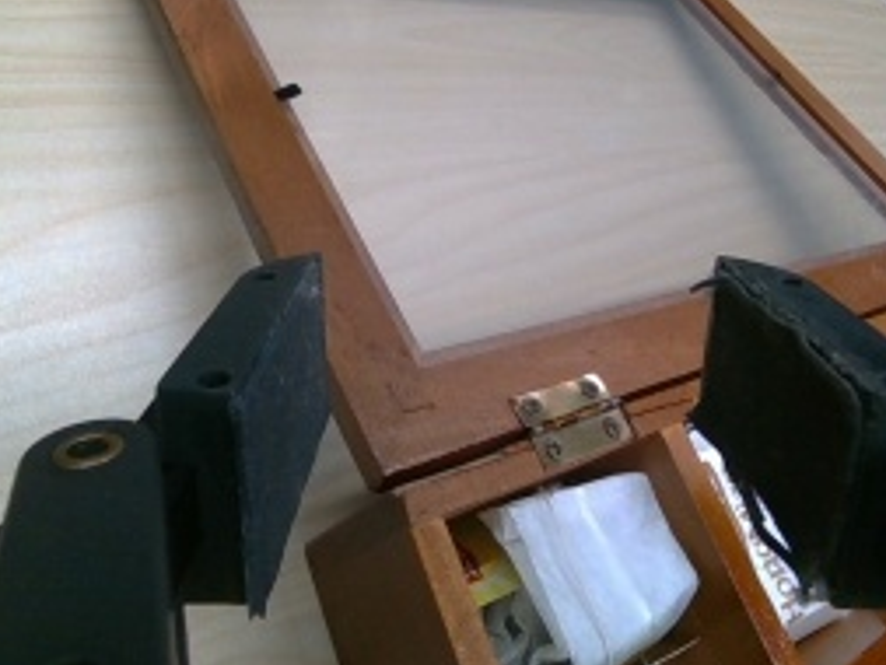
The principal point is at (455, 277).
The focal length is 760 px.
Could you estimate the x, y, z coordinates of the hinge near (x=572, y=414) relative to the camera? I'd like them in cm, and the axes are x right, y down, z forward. (2.3, 2.7, 15.1)
